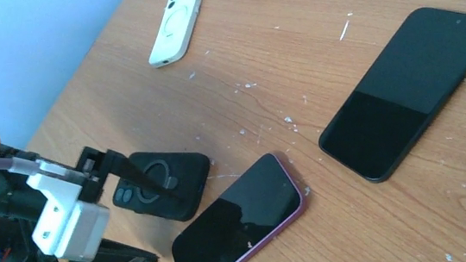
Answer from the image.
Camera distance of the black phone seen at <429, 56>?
26.2 cm
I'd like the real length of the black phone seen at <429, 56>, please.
14.8 cm
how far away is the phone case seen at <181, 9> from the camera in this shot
53.2 cm
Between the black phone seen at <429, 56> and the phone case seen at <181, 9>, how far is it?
40.6 cm
